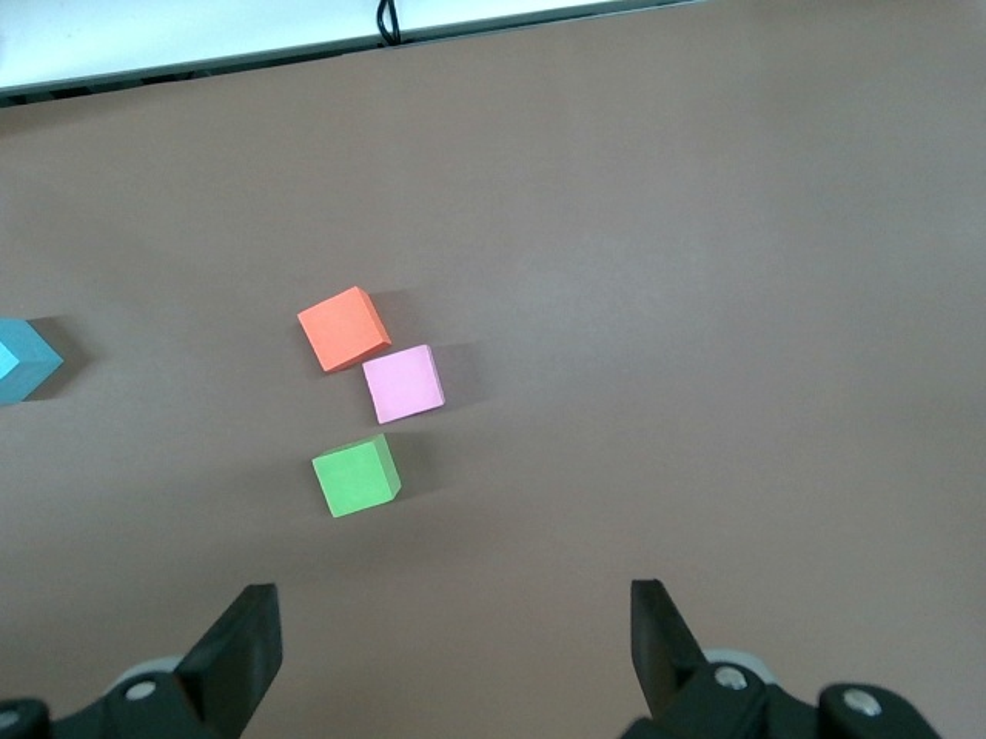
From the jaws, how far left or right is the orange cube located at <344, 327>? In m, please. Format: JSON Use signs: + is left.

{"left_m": 0.128}

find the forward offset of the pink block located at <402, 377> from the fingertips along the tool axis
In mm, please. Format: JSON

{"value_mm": 399}

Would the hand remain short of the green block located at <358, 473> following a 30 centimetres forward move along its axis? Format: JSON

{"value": true}

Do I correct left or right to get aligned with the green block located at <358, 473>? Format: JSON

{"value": "left"}

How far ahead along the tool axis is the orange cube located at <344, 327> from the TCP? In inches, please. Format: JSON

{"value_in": 15.8}

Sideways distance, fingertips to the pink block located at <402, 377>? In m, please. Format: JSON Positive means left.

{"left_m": 0.073}

